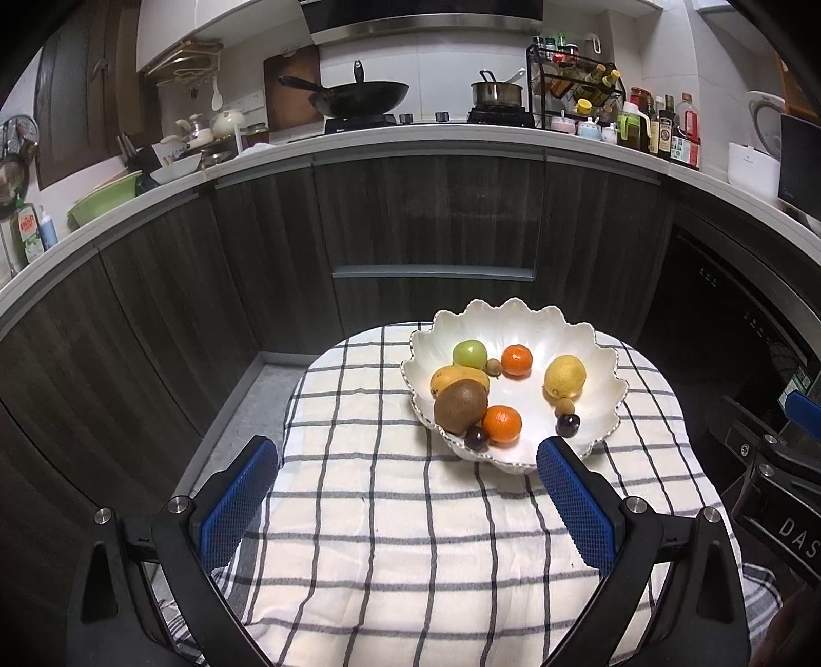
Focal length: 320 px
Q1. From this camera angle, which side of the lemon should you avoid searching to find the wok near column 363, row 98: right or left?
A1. right

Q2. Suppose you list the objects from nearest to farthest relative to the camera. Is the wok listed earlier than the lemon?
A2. no

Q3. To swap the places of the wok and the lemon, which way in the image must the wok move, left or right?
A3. right

